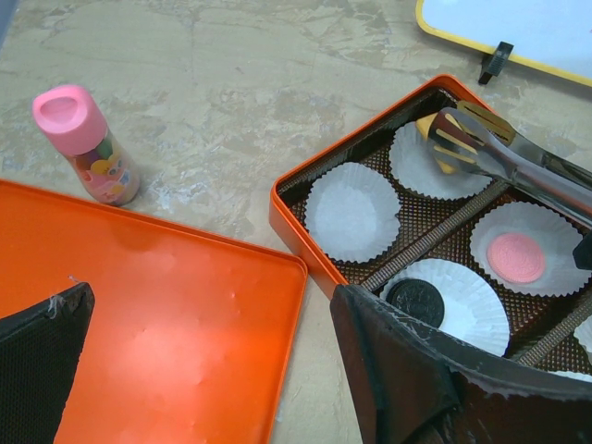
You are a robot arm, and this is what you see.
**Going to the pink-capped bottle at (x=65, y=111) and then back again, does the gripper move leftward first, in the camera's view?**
Yes.

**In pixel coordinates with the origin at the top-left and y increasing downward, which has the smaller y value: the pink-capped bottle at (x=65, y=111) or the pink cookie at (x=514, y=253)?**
The pink-capped bottle.

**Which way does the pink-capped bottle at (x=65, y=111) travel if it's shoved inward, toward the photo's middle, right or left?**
Right.

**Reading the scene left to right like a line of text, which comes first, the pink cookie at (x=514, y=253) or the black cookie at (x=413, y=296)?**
The black cookie.

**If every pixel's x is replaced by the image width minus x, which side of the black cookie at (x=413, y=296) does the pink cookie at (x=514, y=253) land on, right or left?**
Left.

